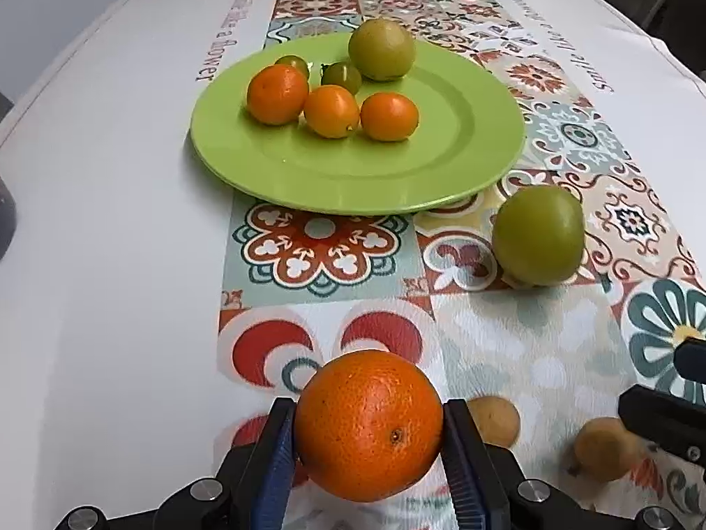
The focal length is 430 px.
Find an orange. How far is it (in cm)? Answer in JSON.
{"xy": [367, 424], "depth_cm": 9.9}
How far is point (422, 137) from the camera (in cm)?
25.7
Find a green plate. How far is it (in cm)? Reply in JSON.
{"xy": [469, 137], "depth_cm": 25.3}
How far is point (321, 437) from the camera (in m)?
0.099
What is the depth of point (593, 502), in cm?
15.0
